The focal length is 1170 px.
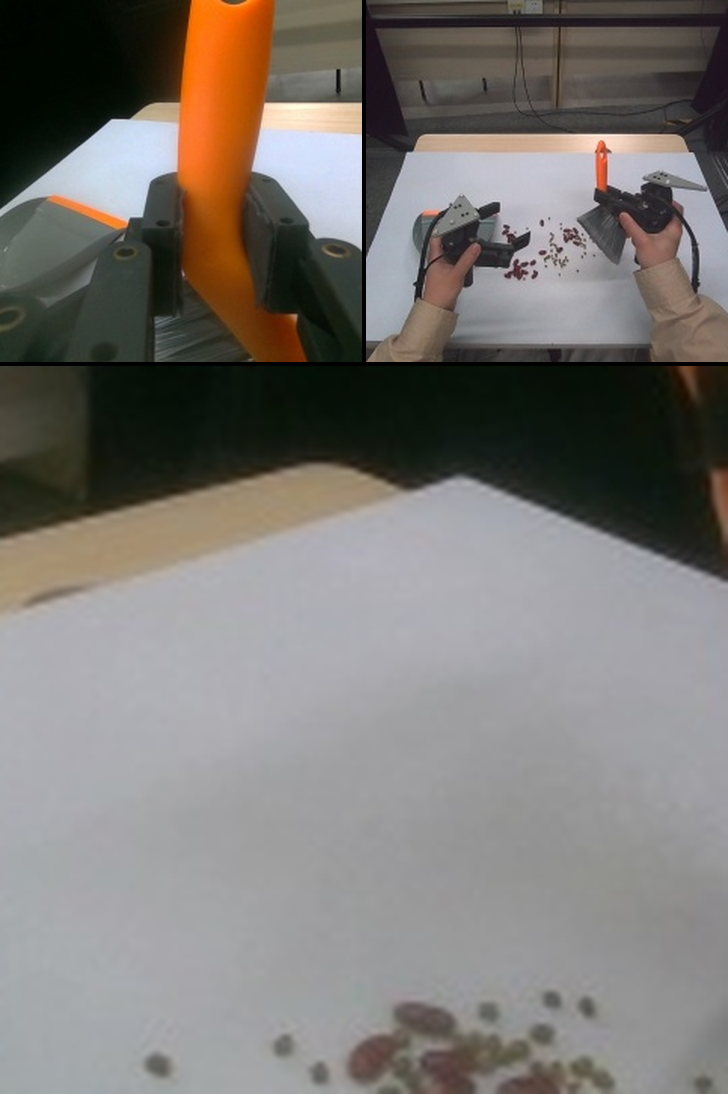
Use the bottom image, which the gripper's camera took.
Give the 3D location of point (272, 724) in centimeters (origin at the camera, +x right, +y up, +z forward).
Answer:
(-3.3, 0.2, 41.9)

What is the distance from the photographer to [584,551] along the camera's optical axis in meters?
0.597

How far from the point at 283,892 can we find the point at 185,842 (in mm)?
35

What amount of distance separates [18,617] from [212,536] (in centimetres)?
16.1

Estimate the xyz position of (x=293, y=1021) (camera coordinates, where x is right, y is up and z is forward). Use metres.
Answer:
(-0.018, -0.074, 0.296)

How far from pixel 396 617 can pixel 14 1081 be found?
288 millimetres

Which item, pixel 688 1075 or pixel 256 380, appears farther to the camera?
pixel 256 380

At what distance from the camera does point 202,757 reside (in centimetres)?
39.5

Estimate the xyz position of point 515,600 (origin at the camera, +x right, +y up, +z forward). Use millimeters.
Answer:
(69, 59, 535)

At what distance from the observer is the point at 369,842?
36.5 cm

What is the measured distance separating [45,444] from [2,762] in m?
1.470

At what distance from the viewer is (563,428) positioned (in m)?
1.019

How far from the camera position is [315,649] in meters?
0.474

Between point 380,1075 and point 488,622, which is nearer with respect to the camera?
point 380,1075

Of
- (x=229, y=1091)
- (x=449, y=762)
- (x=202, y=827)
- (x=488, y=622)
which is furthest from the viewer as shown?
(x=488, y=622)

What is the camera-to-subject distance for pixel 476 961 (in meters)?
0.324

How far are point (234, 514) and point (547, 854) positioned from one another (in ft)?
1.100

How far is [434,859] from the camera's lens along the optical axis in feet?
1.190

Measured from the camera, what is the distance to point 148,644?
460mm

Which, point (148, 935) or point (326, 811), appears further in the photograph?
point (326, 811)

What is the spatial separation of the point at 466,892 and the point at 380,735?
0.089 m

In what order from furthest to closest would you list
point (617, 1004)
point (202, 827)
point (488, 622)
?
point (488, 622)
point (202, 827)
point (617, 1004)

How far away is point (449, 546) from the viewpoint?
58.3 centimetres
